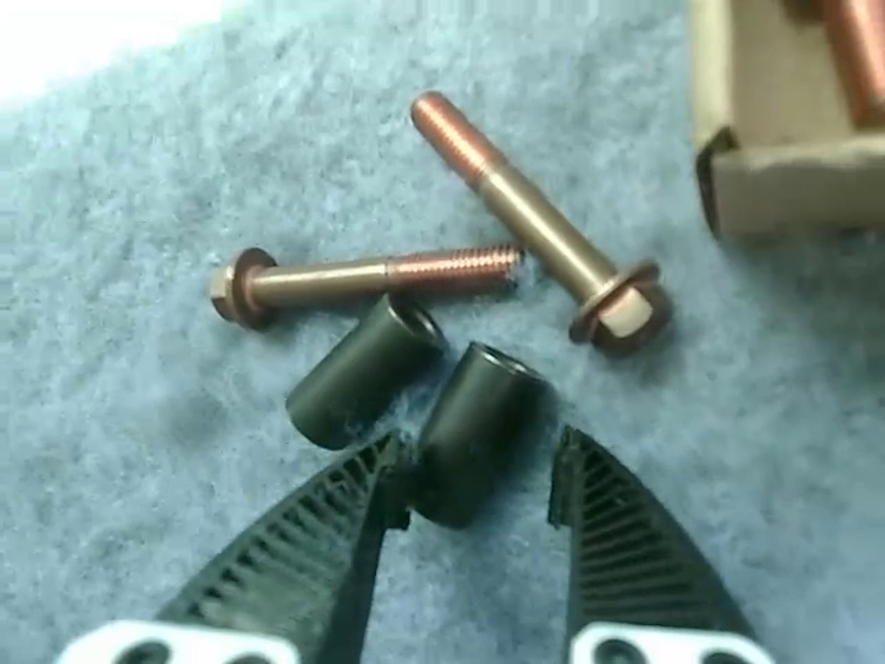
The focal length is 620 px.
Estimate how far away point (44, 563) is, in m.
0.19
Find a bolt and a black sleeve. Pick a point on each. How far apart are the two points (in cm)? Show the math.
Bolt: at (367, 275), depth ≈ 14.0 cm
Black sleeve: at (476, 414), depth ≈ 12.0 cm
Offset across the image ≈ 3.7 cm
Depth offset = 14.0 - 12.0 = 2.0 cm
Straight-line distance = √(offset across the image² + depth offset²) = √(3.7² + 2.0²) = 4.2 cm
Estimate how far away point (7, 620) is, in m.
0.19
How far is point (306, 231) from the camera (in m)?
0.16
